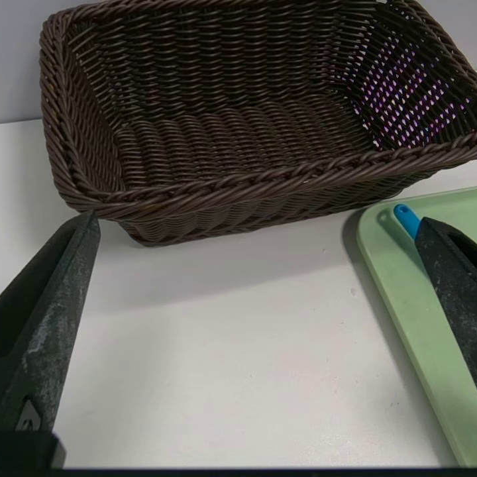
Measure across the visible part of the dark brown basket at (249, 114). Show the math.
True size: about 29.6 cm
Opposite edges: (45, 136), (474, 71)
Size in pixels = sqrt((474 - 45)^2 + (136 - 71)^2) = 434 px
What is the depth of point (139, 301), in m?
0.310
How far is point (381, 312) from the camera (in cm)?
31.2
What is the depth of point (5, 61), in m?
0.356
